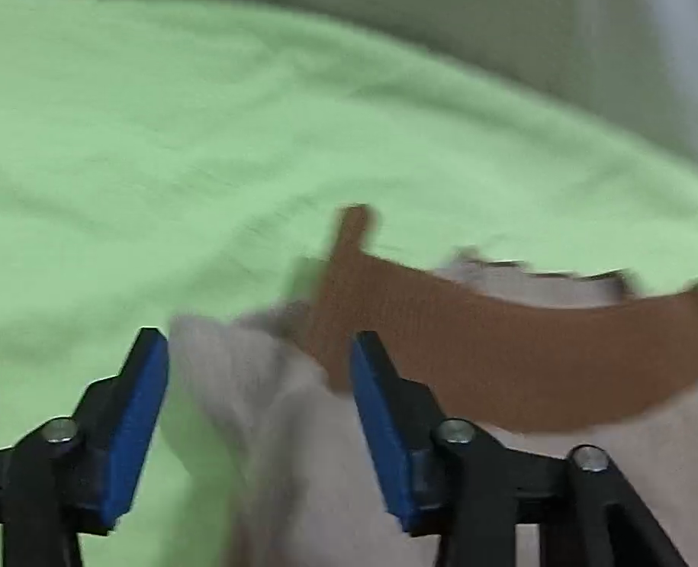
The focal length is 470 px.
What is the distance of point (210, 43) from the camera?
0.24m

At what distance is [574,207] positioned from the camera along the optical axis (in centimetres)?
30.4

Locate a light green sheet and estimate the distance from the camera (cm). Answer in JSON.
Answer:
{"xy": [1, 180], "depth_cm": 17.4}

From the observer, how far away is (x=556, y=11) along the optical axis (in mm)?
275

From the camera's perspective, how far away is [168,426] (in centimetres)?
16.5

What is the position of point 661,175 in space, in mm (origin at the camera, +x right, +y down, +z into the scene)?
(307, -87, 370)

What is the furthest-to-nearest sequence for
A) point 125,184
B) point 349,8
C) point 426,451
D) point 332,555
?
point 349,8, point 125,184, point 332,555, point 426,451

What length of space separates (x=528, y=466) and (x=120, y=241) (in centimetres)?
18.2

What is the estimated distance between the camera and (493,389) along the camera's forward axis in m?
0.21

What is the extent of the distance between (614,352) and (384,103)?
19.5 cm

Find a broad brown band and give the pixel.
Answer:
(520,340)

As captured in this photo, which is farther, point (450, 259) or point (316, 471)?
point (450, 259)

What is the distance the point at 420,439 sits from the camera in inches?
3.39

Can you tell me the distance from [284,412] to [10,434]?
10.4 centimetres

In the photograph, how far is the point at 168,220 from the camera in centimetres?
20.1

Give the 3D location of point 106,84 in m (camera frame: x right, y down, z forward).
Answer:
(-0.133, -0.110, 0.219)

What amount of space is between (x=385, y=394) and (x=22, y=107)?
231mm

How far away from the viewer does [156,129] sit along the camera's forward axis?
0.711ft

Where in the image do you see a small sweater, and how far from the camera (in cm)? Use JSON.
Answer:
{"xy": [338, 520], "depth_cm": 15.1}

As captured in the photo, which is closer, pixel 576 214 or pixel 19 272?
pixel 19 272
